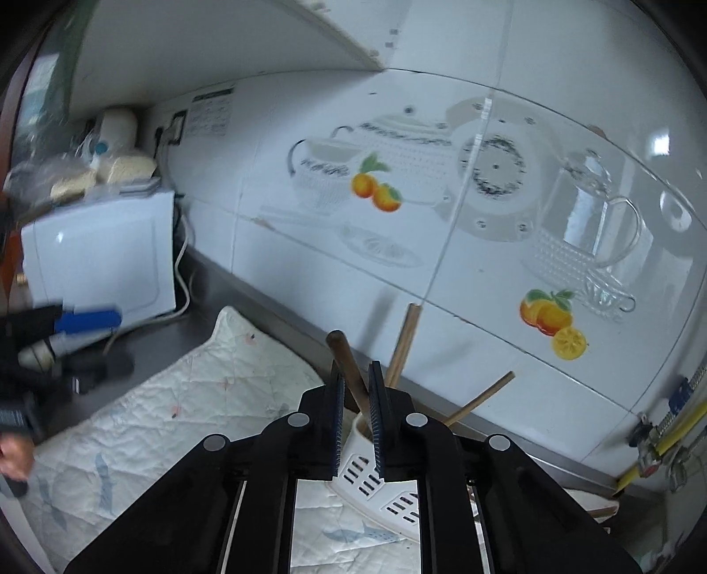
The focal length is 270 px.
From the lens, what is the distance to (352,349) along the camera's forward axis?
369 millimetres

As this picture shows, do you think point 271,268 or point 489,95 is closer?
point 489,95

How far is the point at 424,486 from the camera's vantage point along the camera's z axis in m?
0.06

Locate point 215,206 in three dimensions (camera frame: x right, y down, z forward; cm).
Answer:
(-25.5, -17.4, 43.8)

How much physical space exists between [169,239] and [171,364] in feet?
0.73

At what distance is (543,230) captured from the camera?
0.690 ft

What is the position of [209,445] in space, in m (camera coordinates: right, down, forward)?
(-0.042, 0.043, 0.063)

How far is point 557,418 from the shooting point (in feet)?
0.81

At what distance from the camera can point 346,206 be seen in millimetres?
311

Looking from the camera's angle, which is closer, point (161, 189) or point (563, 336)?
point (563, 336)

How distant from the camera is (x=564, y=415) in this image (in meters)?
0.24

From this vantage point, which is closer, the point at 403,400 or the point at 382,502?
the point at 403,400

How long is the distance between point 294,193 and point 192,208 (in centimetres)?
30.0

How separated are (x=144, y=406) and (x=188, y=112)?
59.0 centimetres

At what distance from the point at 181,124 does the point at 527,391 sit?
81.0 cm

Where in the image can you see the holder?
(376, 481)

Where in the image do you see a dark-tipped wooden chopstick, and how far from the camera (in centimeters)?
(347, 367), 11.3 centimeters

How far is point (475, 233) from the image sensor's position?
0.25 meters

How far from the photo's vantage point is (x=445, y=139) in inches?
9.09
